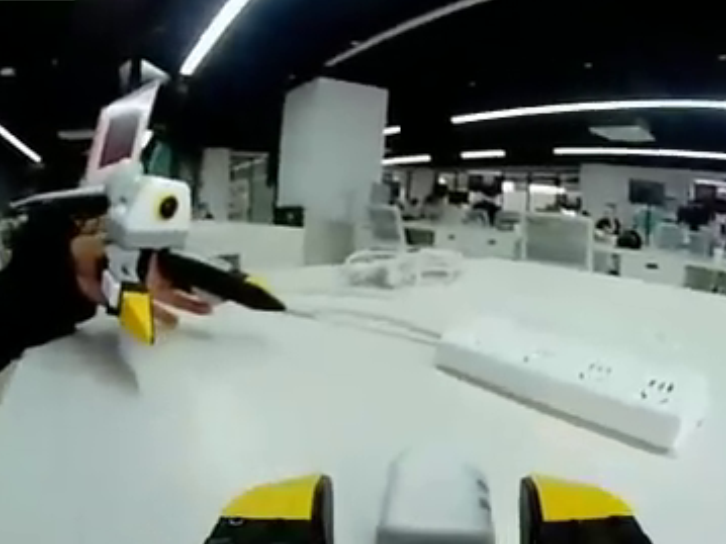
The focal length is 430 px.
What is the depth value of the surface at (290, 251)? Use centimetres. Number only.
246

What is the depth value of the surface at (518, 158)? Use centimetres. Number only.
512

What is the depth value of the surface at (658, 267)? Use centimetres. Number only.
190

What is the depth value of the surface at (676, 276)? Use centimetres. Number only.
182

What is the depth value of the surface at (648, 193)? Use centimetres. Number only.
433

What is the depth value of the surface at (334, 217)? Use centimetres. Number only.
509

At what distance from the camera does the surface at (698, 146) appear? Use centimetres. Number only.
389

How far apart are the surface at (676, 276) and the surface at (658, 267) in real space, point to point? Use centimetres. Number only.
12

